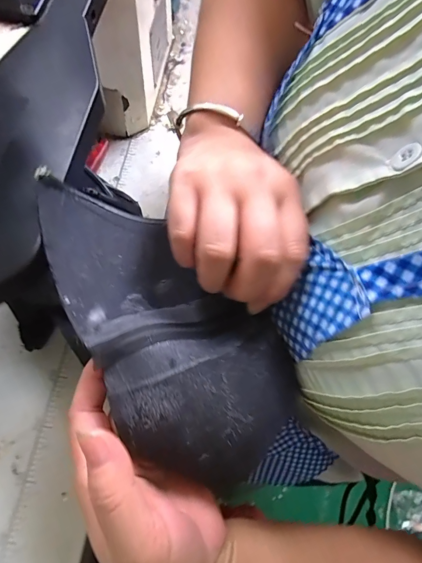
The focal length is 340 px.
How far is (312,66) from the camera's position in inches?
8.21

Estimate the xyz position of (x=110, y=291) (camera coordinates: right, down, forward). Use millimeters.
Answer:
(-62, 7, 207)

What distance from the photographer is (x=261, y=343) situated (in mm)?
208

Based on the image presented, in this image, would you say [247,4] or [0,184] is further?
[247,4]

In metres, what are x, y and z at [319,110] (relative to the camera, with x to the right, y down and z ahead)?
(0.059, -0.094, 0.199)

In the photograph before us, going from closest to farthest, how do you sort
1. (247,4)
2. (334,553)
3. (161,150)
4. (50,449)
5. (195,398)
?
(195,398)
(334,553)
(247,4)
(50,449)
(161,150)

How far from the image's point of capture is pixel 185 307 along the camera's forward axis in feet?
0.688

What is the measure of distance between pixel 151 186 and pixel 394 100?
326 mm

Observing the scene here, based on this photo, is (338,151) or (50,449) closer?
(338,151)

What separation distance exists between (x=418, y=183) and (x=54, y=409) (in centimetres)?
34.7

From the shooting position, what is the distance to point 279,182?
18.9cm

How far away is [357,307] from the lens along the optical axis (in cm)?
16.2

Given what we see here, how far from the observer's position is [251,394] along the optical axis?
18.9 centimetres

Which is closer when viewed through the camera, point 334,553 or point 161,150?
point 334,553

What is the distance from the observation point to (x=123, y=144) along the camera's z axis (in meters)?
0.466

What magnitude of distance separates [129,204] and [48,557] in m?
0.356

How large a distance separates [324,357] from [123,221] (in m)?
0.158

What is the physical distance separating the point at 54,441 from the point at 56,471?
1.10 inches

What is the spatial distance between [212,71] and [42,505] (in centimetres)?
39.2

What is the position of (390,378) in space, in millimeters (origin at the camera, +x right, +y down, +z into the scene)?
(80, 44, 152)

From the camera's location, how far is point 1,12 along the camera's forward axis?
26.5cm

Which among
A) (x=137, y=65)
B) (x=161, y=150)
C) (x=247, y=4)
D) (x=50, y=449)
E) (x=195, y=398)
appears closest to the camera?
(x=195, y=398)

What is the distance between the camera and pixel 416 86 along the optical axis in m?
0.162
